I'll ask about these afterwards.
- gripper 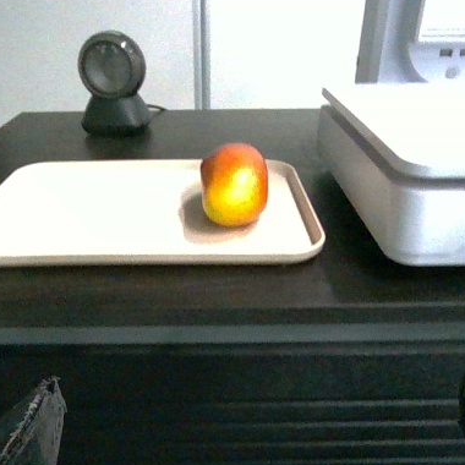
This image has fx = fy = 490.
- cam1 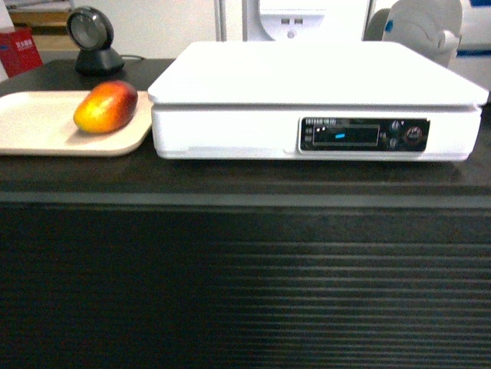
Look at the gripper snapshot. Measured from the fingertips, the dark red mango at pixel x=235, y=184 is 0.32 m away.
